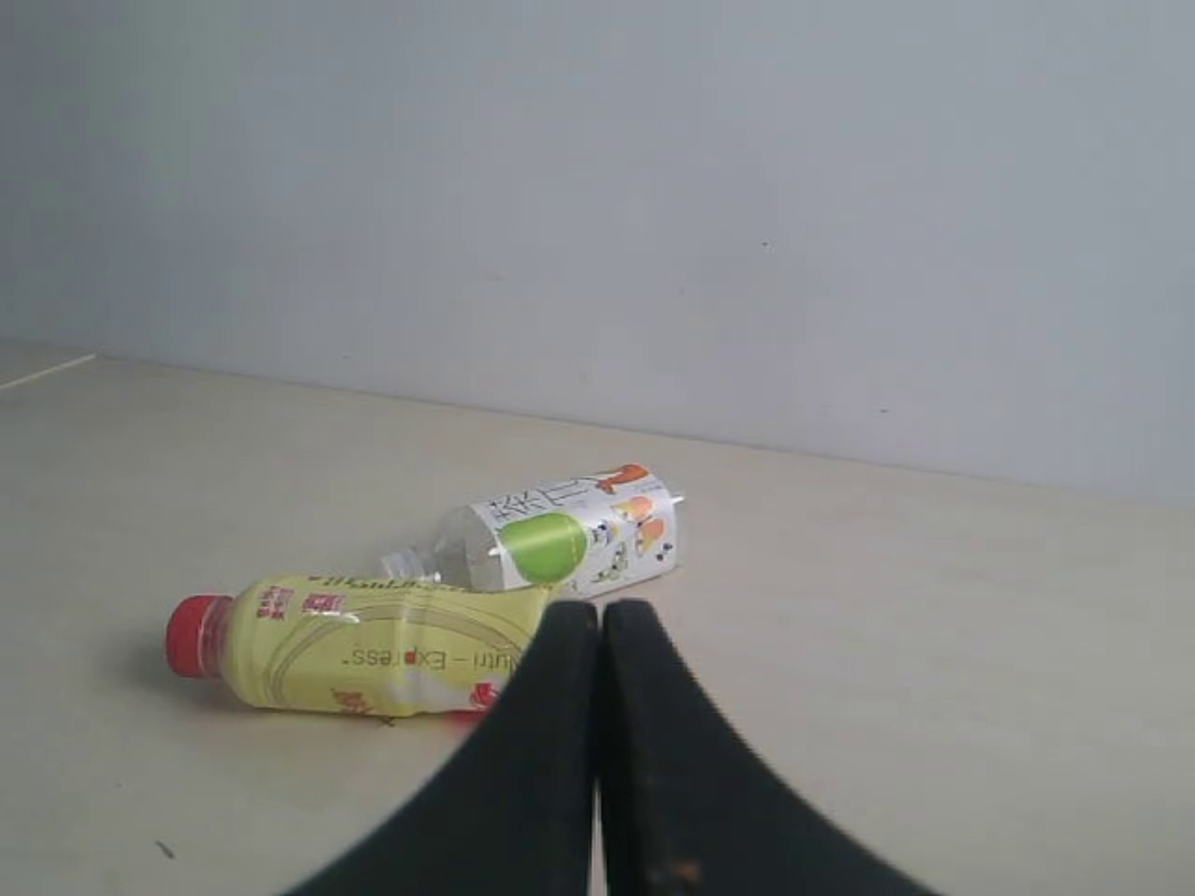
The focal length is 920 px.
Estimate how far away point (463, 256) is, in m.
0.797
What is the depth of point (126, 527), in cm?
66.1
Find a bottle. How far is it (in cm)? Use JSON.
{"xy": [305, 643], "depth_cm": 43.5}
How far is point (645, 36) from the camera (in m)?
0.657
